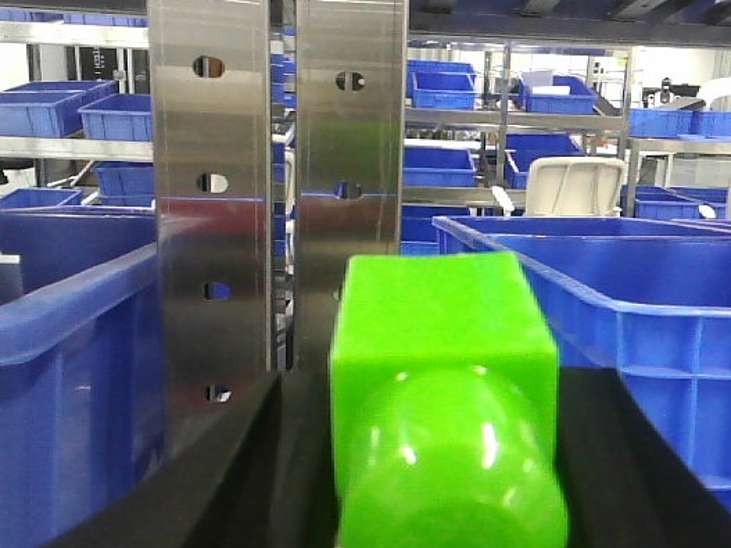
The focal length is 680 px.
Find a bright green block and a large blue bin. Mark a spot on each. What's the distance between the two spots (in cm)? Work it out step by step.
Bright green block: at (440, 375), depth ≈ 8.9 cm
Large blue bin: at (694, 335), depth ≈ 27.6 cm
Gap in the image plane ≈ 10.8 cm
Depth gap = 27.6 - 8.9 = 18.7 cm
Distance = sqrt(gap in the image plane^2 + depth gap^2) = sqrt(10.8^2 + 18.7^2) = 21.6 cm
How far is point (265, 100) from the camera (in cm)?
26.5
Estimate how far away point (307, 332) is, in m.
0.296
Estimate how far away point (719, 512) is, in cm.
7.6
